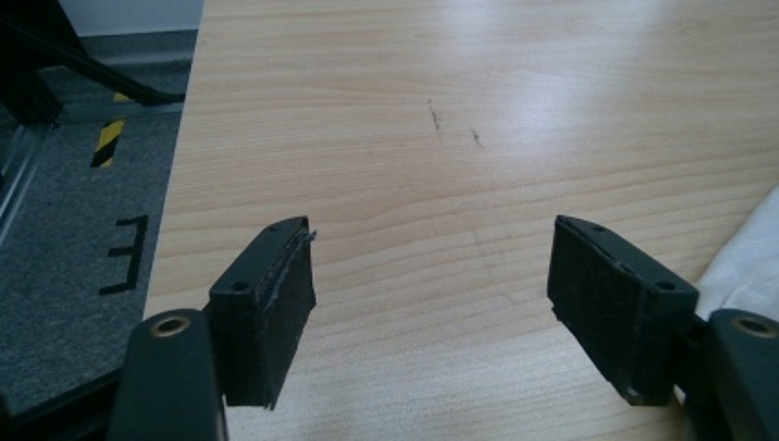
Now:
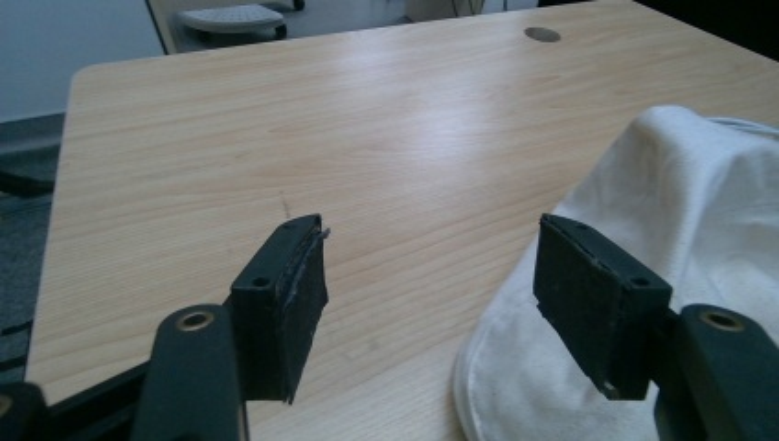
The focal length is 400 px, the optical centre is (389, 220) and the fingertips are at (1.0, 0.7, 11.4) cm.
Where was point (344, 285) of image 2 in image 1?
[504, 215]
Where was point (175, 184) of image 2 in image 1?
[312, 76]
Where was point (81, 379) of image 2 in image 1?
[208, 258]
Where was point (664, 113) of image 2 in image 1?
out of view
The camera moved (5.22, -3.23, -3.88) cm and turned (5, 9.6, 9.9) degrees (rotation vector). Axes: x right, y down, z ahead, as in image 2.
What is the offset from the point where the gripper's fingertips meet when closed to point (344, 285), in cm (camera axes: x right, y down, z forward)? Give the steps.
Same point in image 1: (504, 215)
Lens distortion: small
Without the rotation = (504, 215) rotated by (-5, -9.6, -9.9) degrees = (435, 236)
Shift in x = 435 - 344 = 91 px
Pixels from centre = 435 - 389 = 46 px
Depth = (focal length * move right - pixels from centre * move ahead) / shift = (400 * 5.22 - 46 * (-3.88)) / 91 = (2088 - (-178.48)) / 91 = 2266.48 / 91 = 24.9 cm
Right of the camera = (x - centre x) * depth / focal length = (344 - 389) * 24.9 / 400 = -2.8 cm
Down from the camera = (y - centre y) * depth / focal length = (285 - 220) * 24.9 / 400 = 4.0 cm
Offset = (right, down, depth) - fingertips = (-2.8, 4.0, 24.9) - (1.0, 0.7, 11.4) = (-3.8, 3.3, 13.5) cm
Between the fingers? no
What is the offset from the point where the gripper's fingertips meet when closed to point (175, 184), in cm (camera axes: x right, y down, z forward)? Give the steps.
Same point in image 1: (312, 76)
Lens distortion: small
Without the rotation = (312, 76) rotated by (-5, -9.6, -9.9) degrees = (221, 129)
Shift in y = 129 - 184 = -55 px
Pixels from centre = 129 - 220 = -91 px
Depth = (focal length * move down - pixels from centre * move ahead) / shift = (400 * (-3.23) - (-91) * (-3.88)) / (-55) = (-1292 - 353.08) / (-55) = -1645.08 / (-55) = 29.9 cm
Right of the camera: about -16.2 cm
Down from the camera: about -2.7 cm
Offset = (right, down, depth) - fingertips = (-16.2, -2.7, 29.9) - (1.0, 0.7, 11.4) = (-17.2, -3.4, 18.5) cm
Between the fingers? no
